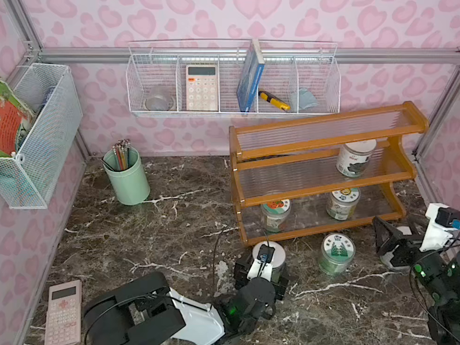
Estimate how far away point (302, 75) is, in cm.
101.0
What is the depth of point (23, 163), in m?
0.710
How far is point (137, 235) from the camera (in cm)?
102.9
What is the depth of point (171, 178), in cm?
117.0
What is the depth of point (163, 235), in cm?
102.5
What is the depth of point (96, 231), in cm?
104.1
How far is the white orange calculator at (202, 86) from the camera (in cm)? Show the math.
Edge pixels: (202, 63), (202, 109)
Physical size ≈ 12.5 cm
Size in the image = 109 − 63 = 46 px
Focal length ≈ 350 px
Depth = focal length × physical size / size in the image = 350 × 12.5 / 46 = 95.1 cm
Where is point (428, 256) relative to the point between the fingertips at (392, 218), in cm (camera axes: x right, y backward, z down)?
2.4, 9.9, 6.1
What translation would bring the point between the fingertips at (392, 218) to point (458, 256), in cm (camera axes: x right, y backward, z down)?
2.7, 18.3, 4.4
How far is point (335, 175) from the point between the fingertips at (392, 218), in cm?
25.0
